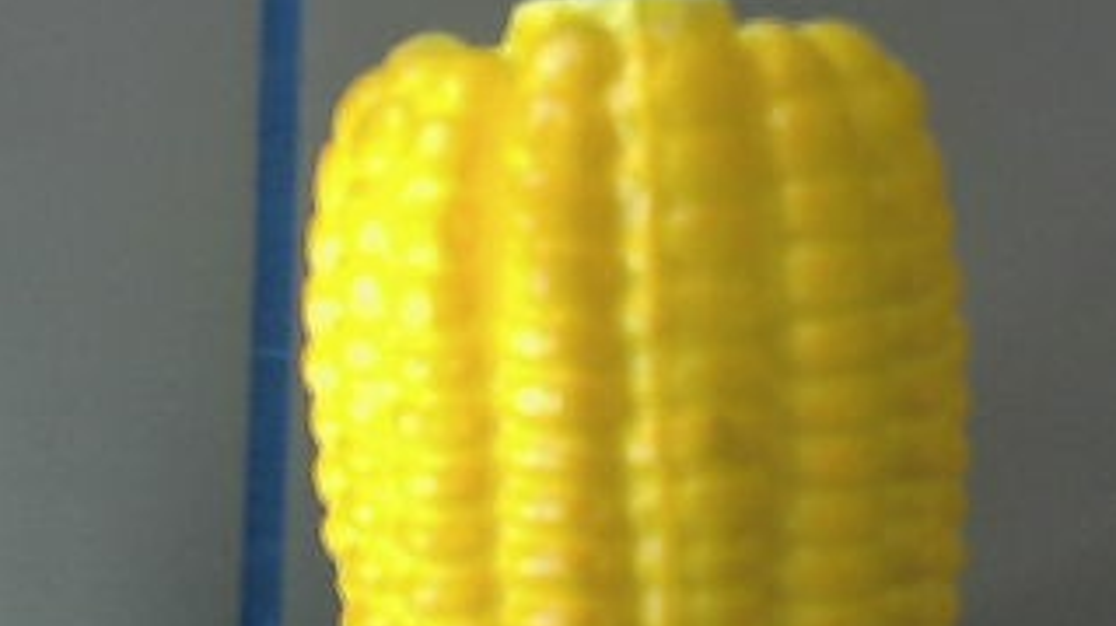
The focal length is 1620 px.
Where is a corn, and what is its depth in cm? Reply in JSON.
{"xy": [638, 347], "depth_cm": 10.7}
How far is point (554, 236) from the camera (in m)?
0.11
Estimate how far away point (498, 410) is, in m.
0.11
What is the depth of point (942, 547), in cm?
11.5
